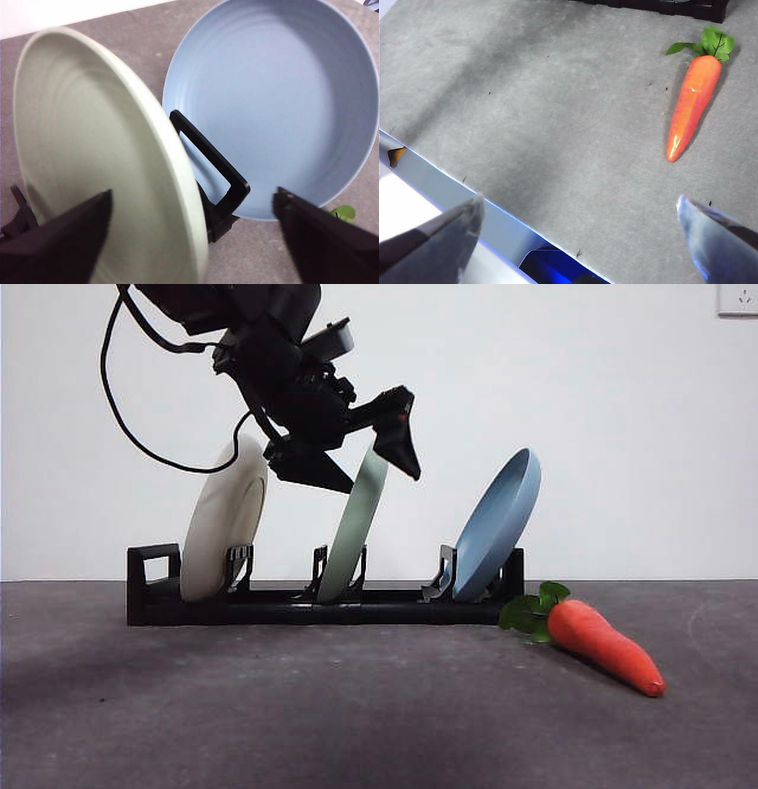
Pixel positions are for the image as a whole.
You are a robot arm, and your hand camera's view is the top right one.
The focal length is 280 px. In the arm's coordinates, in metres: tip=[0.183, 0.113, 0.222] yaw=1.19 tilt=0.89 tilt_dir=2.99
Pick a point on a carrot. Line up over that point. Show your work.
Carrot: at (692, 103)
Spot straight below the gripper: (633, 258)
Offset right in the picture ~ 0.088 m
Offset up in the picture ~ 0.170 m
Picture right, in the arm's axes = (cos(yaw), sin(yaw)) = (cos(1.19), sin(1.19)) = (0.372, 0.928)
Picture up, in the arm's axes = (-sin(yaw), cos(yaw)) = (-0.928, 0.372)
Move = offset right * picture right + offset up * picture up = 0.088 * (0.372, 0.928) + 0.170 * (-0.928, 0.372) = (-0.125, 0.145) m
Goal = tip + move = (0.183, 0.113) + (-0.125, 0.145) = (0.058, 0.258) m
Distance to move = sqrt((-0.125)**2 + 0.145**2) = 0.191 m
Lined up already (within 0.02 m)? 0.191 >= 0.02, so no
